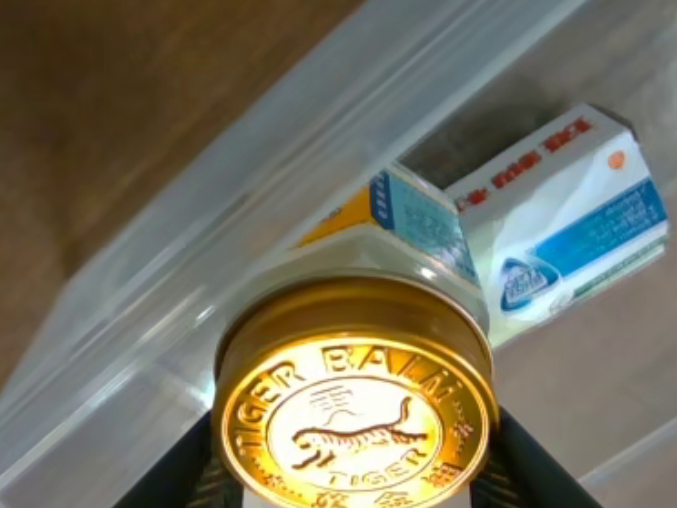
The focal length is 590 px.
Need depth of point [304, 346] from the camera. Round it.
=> 8 cm
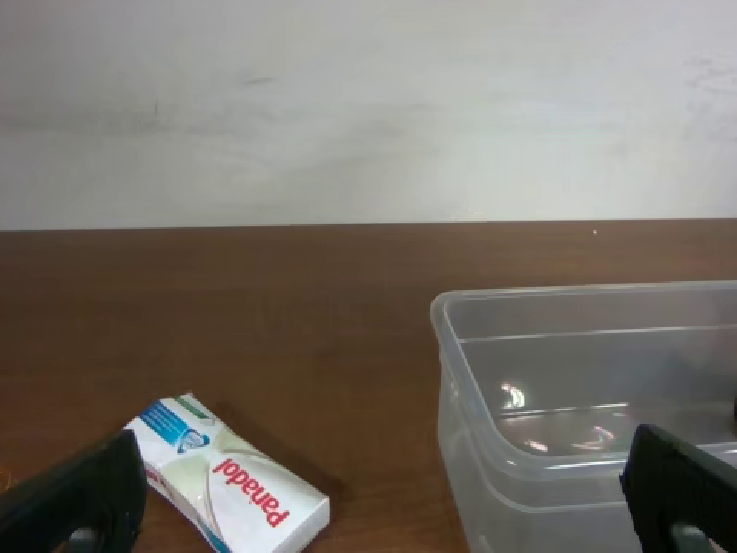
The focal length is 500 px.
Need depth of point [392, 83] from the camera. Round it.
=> 56 cm
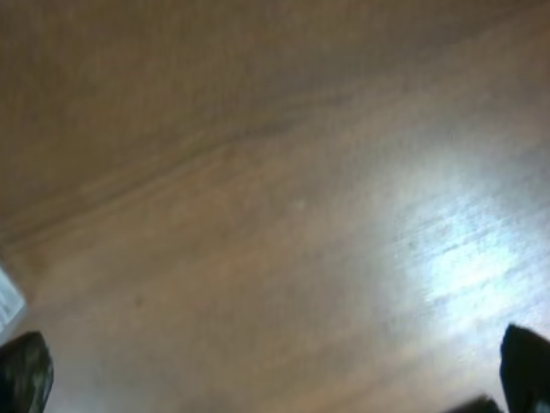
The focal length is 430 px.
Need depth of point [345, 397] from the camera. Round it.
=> 40 cm
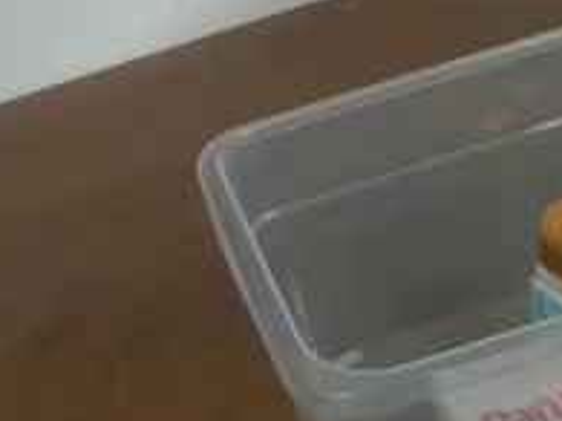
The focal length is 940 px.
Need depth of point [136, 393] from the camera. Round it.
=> 36 cm
